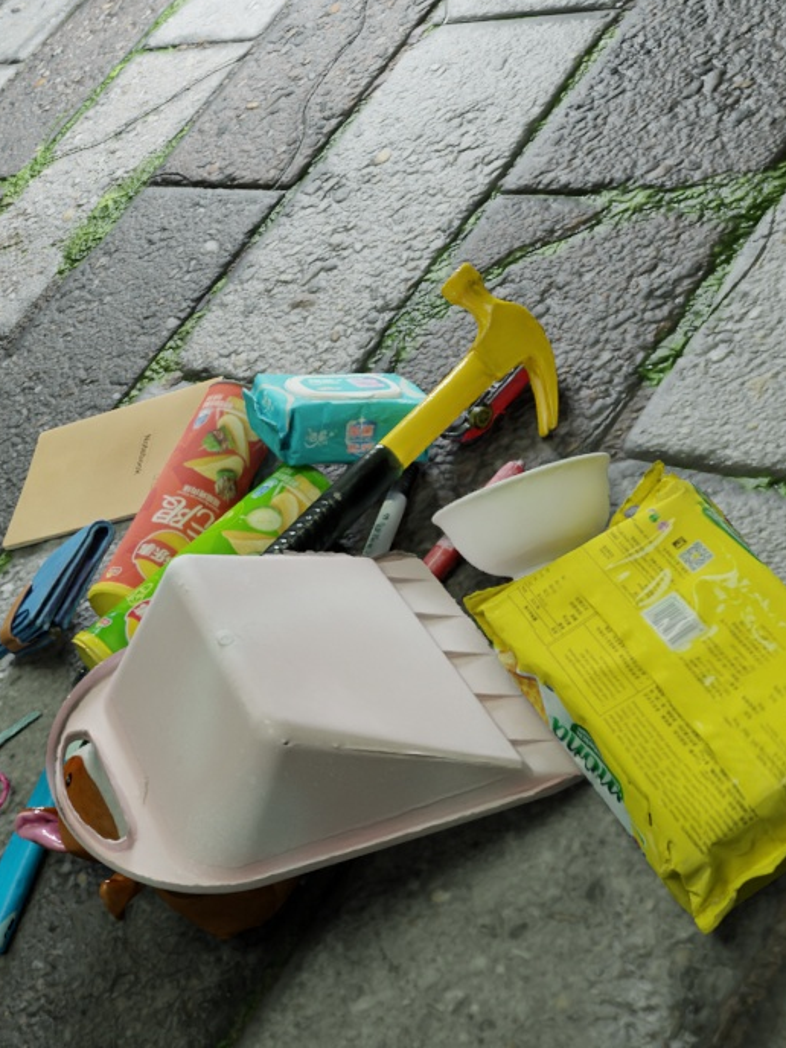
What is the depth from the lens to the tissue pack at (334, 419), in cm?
104.1
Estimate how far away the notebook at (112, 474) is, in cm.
125.6
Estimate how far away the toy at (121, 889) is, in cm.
89.0
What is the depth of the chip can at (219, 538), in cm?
100.6
